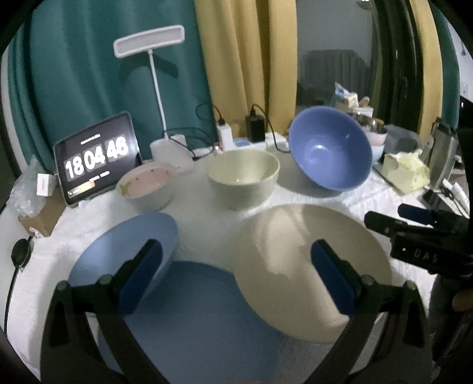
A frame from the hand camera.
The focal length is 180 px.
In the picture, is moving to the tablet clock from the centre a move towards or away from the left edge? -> Towards
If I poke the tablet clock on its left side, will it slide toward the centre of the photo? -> Yes
